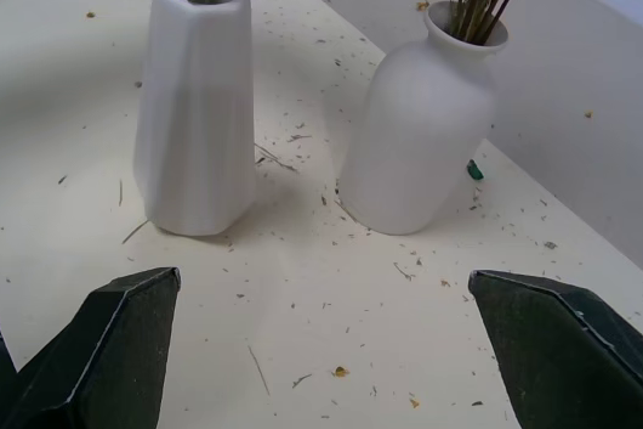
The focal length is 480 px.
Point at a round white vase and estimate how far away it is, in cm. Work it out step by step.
Pixel: (431, 102)
Endpoints: (368, 98), (478, 143)
Apparent size = √((478 − 368)² + (143 − 98)²) = 119 px
Real size ≈ 7.0 cm
Distance = focal length × real size ÷ apparent size = 480 × 7.0 ÷ 119 = 28.2 cm
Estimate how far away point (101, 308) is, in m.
0.075
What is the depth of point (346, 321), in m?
0.296
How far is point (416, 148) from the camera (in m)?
0.282
